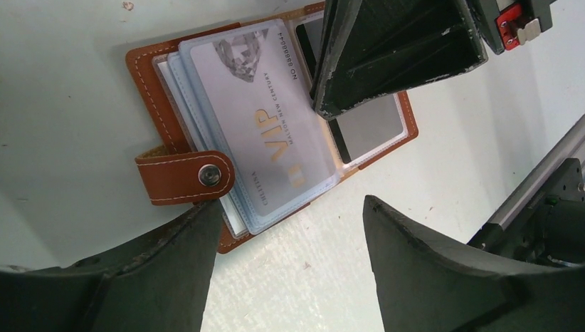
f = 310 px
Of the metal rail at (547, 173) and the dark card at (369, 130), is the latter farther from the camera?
No

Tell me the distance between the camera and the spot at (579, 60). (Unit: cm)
It's roughly 37.3 centimetres from the lens.

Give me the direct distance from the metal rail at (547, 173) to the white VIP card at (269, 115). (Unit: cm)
They're about 34.6 centimetres apart.

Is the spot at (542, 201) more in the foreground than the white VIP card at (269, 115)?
No

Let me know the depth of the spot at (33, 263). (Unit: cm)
I'd estimate 12.1 centimetres.

